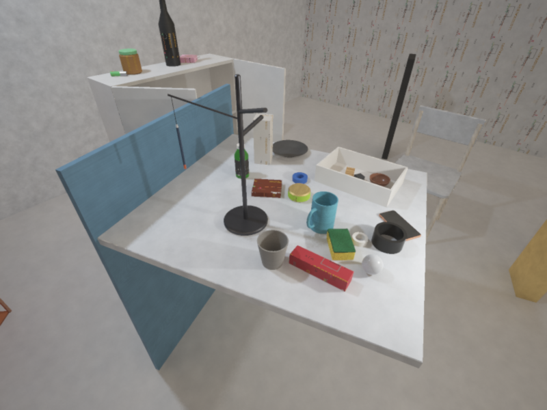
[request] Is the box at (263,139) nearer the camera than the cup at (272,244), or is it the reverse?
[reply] the cup
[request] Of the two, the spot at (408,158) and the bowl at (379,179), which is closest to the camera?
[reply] the bowl at (379,179)
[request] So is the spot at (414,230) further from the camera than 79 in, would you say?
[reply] no
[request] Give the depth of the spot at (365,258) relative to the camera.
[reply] 32.2 in
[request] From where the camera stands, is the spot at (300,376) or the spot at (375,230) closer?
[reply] the spot at (375,230)
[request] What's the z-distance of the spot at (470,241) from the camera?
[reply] 88.2 in
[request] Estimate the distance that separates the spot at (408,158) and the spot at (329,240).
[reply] 67.8 in
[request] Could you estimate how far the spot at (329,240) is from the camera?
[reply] 35.6 in
